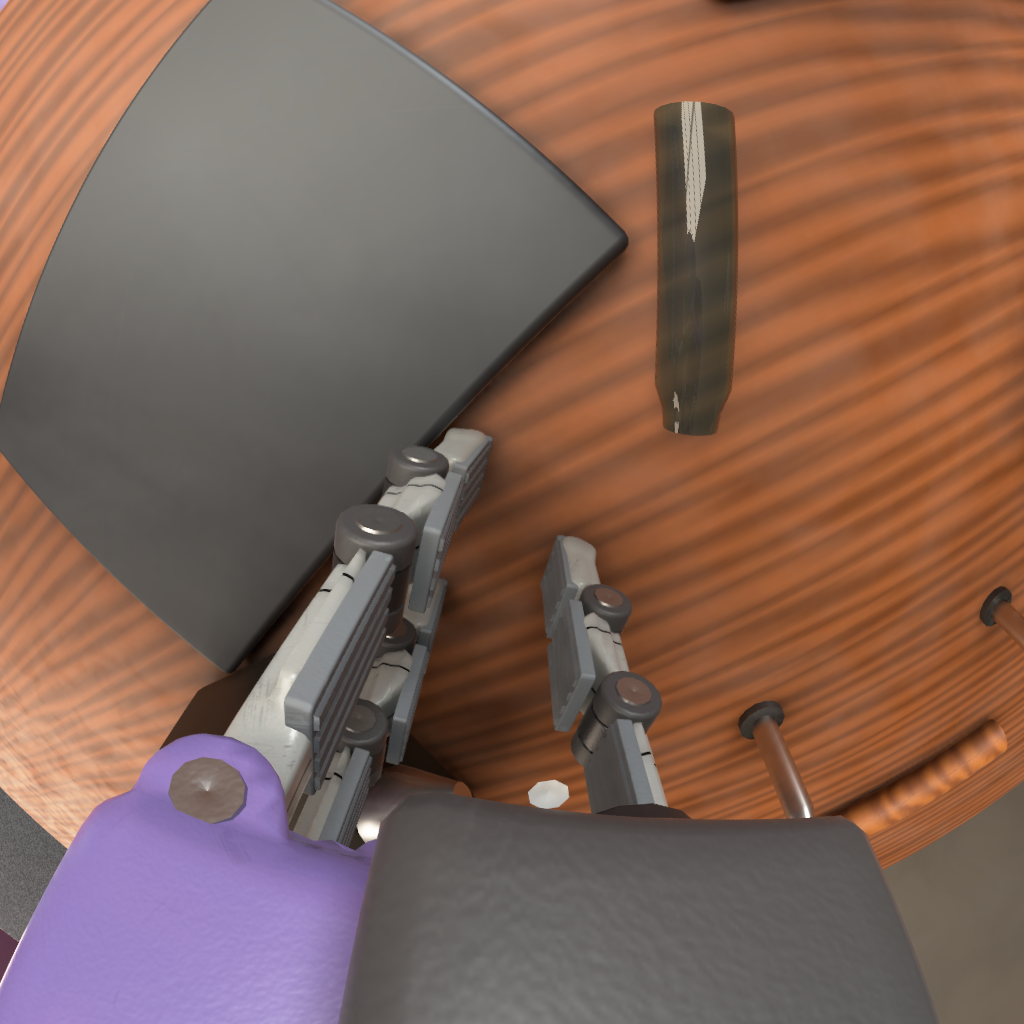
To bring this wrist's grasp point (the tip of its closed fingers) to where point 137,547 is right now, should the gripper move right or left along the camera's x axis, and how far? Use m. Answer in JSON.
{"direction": "left", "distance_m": 0.141}

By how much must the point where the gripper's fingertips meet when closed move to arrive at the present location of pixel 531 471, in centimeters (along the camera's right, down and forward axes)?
(0.9, -3.3, 0.7)

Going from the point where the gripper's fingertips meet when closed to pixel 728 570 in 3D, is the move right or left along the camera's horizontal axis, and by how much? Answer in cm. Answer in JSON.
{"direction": "right", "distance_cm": 8.0}

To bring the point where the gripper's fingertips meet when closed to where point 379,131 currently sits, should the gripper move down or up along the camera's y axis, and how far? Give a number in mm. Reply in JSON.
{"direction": "up", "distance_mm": 121}

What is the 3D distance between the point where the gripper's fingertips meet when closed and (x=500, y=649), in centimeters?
4.8

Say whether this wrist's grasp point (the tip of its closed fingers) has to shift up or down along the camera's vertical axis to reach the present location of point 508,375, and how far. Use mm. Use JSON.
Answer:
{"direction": "up", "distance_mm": 61}

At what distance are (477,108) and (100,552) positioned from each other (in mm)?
210

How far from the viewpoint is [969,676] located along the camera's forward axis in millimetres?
199

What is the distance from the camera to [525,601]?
18.0 cm

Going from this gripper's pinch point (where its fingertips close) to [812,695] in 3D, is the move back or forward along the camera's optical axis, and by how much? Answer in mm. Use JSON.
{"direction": "forward", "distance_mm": 47}

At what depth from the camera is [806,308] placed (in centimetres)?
13.4

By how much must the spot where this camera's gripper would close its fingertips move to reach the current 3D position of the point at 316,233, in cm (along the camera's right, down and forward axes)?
(-5.0, -9.7, -3.3)

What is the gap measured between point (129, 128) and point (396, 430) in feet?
0.462

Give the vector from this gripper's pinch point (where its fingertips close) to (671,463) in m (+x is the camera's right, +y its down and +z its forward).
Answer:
(0.053, -0.036, 0.005)

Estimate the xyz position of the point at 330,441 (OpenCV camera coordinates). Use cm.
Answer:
(-5.3, -2.1, 14.5)

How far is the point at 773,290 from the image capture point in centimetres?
13.3

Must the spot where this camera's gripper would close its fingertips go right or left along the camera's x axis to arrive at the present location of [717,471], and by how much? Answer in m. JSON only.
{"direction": "right", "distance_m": 0.069}

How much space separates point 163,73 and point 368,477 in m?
0.154

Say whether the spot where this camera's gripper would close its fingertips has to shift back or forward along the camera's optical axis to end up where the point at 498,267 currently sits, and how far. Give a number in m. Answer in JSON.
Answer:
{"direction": "back", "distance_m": 0.029}

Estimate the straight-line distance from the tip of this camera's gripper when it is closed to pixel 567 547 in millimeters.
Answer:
24
